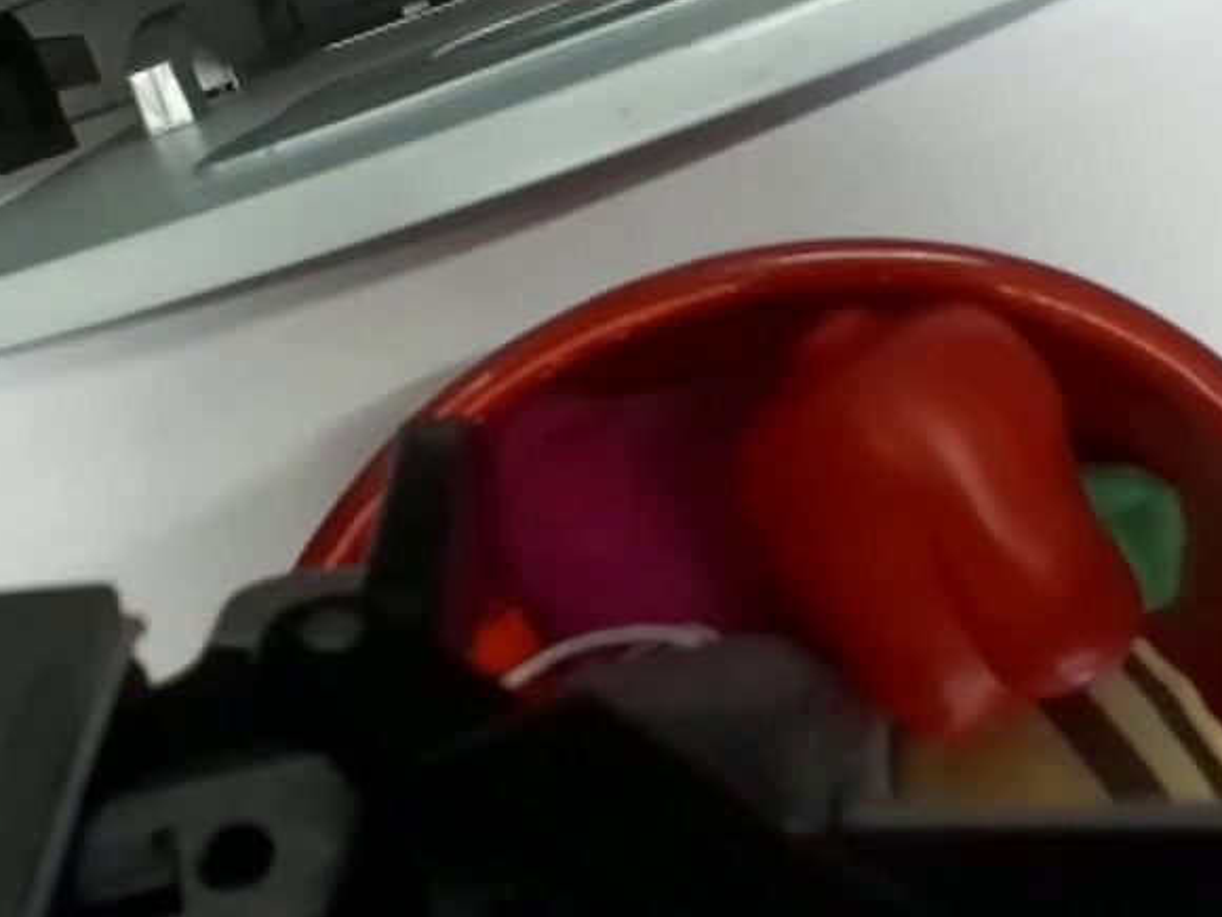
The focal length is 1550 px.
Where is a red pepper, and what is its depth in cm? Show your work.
Pixel: (930, 500)
Endpoints: (844, 316), (1005, 712)
Size in the image = sqrt((1005 - 844)^2 + (712 - 316)^2) = 427 px
Actual size ≈ 5.0 cm
Depth = focal length * actual size / size in the image = 1550 * 5.0 / 427 = 18.1 cm
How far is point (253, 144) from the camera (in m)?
0.243
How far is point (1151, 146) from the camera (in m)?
0.241
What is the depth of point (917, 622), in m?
0.179
